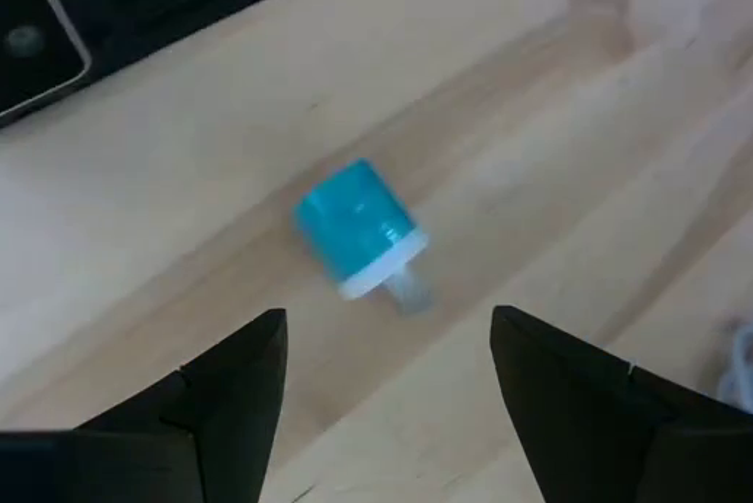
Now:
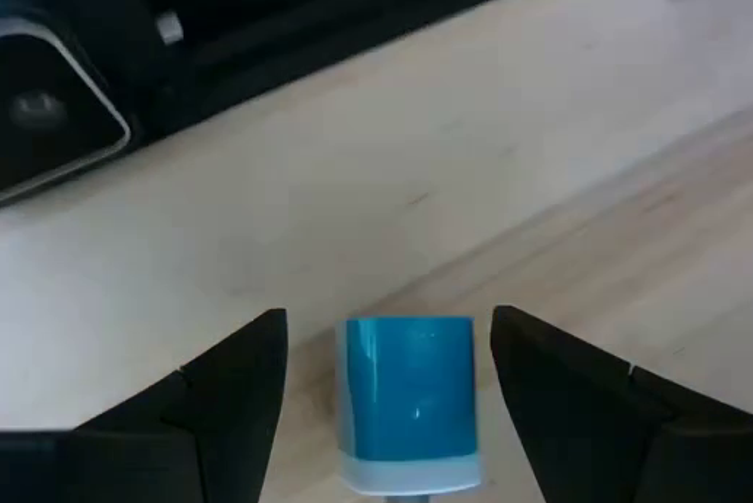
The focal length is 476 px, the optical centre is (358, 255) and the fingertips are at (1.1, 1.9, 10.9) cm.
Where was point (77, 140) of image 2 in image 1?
[51, 70]
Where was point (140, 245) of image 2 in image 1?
[105, 156]
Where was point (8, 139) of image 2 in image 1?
[6, 63]
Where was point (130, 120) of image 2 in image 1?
[87, 54]
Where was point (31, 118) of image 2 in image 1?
[20, 48]
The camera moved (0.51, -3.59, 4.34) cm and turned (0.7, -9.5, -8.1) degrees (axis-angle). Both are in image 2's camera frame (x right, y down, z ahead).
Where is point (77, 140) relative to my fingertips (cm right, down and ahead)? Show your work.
Match in image 1: (51, 70)
Lens distortion: small
Corrected for the turn = (51, 70) rotated by (-0.7, 9.5, 8.1) degrees = (179, 59)
Parallax in x = 179 - 77 = 102 px
Pixels from centre = 179 - 358 = -179 px
Depth = (focal length · move right - pixels from centre · move ahead) / parallax = (476 · 0.51 - (-179) · 4.34) / 102 = (242.76 - (-776.86)) / 102 = 1019.62 / 102 = 10.0 cm
Right of the camera = (x - centre x) · depth / focal length = (77 - 358) · 10.0 / 476 = -5.9 cm
Down from the camera = (y - centre y) · depth / focal length = (140 - 255) · 10.0 / 476 = -2.4 cm
From the fingertips = (right, down, depth) - fingertips = (-5.9, -2.4, 10.0) - (1.1, 1.9, 10.9) = (-7.0, -4.3, -0.9) cm
Between the fingers? no
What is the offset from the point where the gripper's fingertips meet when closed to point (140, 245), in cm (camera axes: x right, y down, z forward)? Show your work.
Match in image 1: (105, 156)
Lens distortion: small
Corrected for the turn = (105, 156) rotated by (-0.7, 9.5, 8.1) degrees = (214, 142)
Parallax in y = 142 - 245 = -103 px
Pixels from centre = 142 - 255 = -113 px
Depth = (focal length · move down - pixels from centre · move ahead) / parallax = (476 · (-3.59) - (-113) · 4.34) / (-103) = (-1708.84 - (-490.42)) / (-103) = -1218.42 / (-103) = 11.8 cm
Right of the camera = (x - centre x) · depth / focal length = (140 - 358) · 11.8 / 476 = -5.4 cm
Down from the camera = (y - centre y) · depth / focal length = (245 - 255) · 11.8 / 476 = -0.2 cm
From the fingertips = (right, down, depth) - fingertips = (-5.4, -0.2, 11.8) - (1.1, 1.9, 10.9) = (-6.5, -2.1, 0.9) cm
Between the fingers? no
